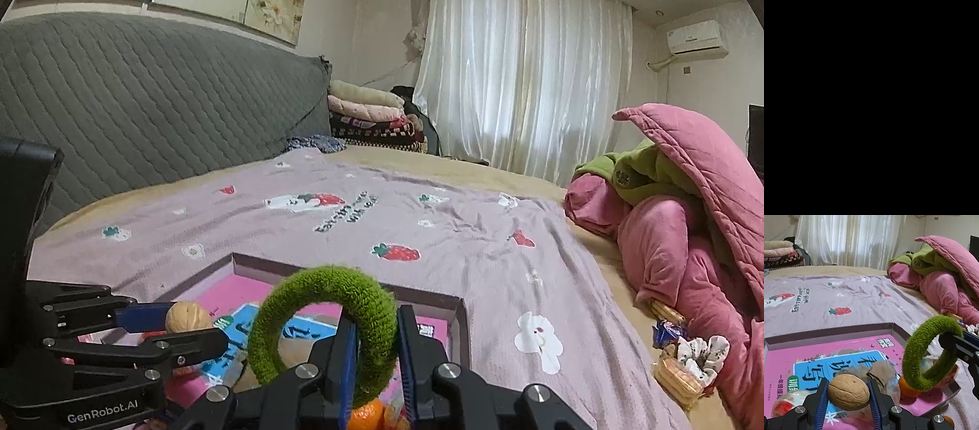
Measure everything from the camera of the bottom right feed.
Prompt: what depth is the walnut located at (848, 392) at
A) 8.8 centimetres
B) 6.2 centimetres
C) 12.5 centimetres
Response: A

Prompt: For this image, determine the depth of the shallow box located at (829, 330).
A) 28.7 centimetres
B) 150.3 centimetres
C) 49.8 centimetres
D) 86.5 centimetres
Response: A

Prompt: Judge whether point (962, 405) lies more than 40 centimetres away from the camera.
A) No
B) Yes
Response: A

